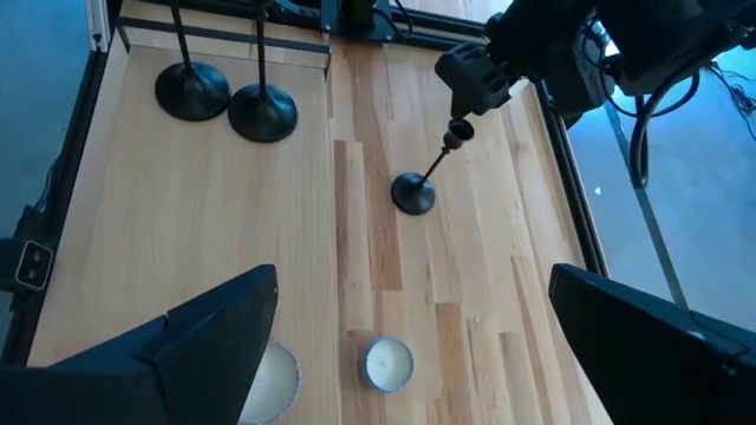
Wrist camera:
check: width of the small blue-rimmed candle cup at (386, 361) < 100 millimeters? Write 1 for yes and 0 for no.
1
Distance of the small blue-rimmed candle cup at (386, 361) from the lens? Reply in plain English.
It's about 455 millimeters away.
